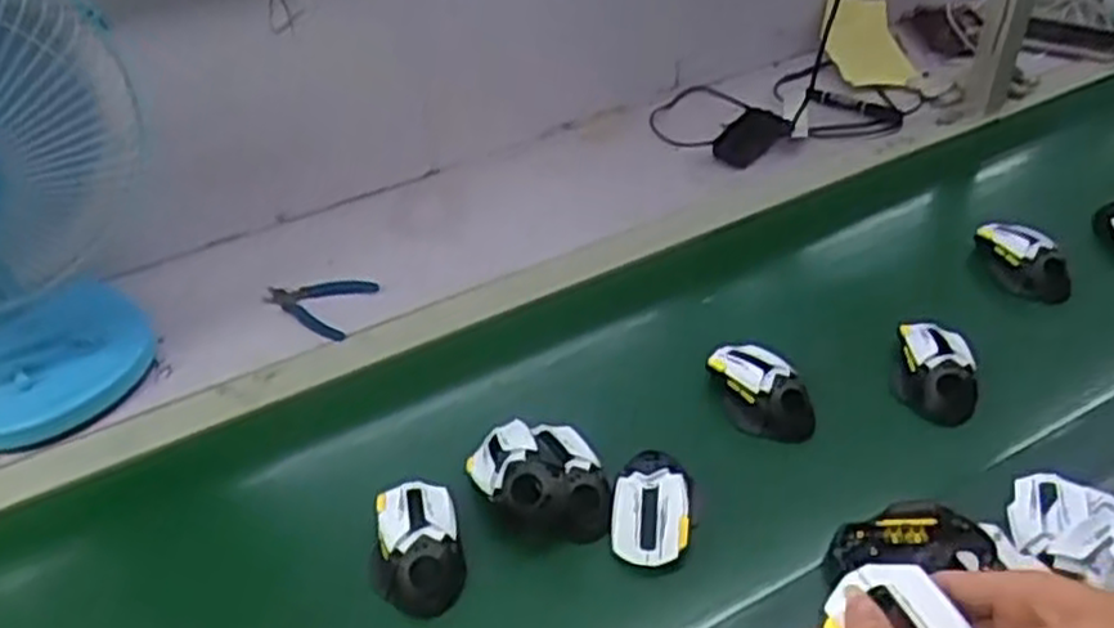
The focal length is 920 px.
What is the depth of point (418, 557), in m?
0.737
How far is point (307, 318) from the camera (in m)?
0.988
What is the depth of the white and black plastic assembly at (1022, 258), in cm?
99.5
